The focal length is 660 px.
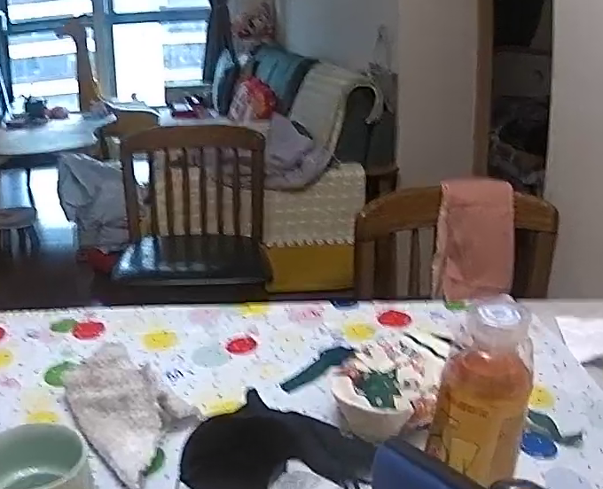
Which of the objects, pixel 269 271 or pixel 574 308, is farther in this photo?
pixel 269 271

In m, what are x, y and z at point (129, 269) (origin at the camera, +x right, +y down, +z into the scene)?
(-0.479, 0.069, 1.802)

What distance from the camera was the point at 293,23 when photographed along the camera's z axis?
4.001 meters

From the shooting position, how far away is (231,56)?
445.1 cm

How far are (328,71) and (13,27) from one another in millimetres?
3254

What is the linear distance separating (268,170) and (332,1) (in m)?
1.337

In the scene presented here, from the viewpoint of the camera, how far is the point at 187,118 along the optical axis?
4125 millimetres

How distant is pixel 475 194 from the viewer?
4.167 feet

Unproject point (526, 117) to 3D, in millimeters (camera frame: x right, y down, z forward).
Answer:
(1325, -739, 3658)

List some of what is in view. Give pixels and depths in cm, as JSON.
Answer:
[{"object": "grey knitted sock", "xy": [124, 409], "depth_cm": 54.8}]

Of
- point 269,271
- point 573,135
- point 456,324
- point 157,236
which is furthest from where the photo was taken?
point 157,236

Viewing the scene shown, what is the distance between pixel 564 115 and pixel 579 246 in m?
0.258

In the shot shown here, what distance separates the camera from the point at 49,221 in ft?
11.546

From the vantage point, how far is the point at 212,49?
484.7 centimetres

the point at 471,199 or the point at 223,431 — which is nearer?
the point at 223,431

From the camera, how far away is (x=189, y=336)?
76.1cm

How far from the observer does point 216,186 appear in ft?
6.775

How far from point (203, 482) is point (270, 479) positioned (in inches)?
2.06
